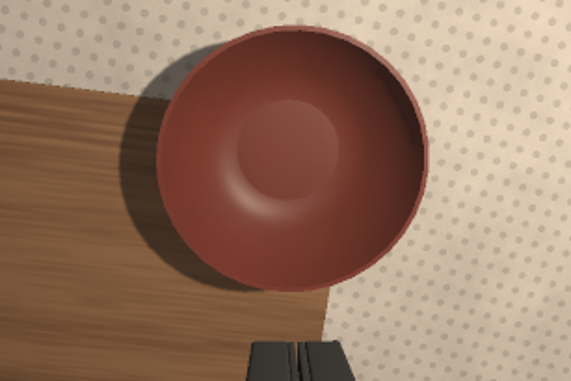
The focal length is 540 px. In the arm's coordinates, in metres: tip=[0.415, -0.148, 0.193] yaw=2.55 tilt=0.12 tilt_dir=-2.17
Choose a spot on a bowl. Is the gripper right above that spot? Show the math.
Bowl: pixel (292, 158)
Where the gripper would land: (265, 158)
Gap right in the image ≈ 0.019 m
Gap up in the image ≈ -0.001 m
Image right, in the arm's axes = (cos(yaw), sin(yaw)) = (cos(2.55), sin(2.55)) = (-0.830, 0.558)
Image up, in the arm's axes = (-sin(yaw), cos(yaw)) = (-0.558, -0.830)
Move = gap right × image right + gap up × image up = 0.019 × (-0.830, 0.558) + (-0.001) × (-0.558, -0.830) = (-0.015, 0.011) m
New position = tip + move = (0.415, -0.148) + (-0.015, 0.011) = (0.400, -0.137) m
Distance to move = √((-0.015)² + 0.011²) = 0.019 m
Lined up (within 0.02 m)? 0.019 < 0.02, so yes
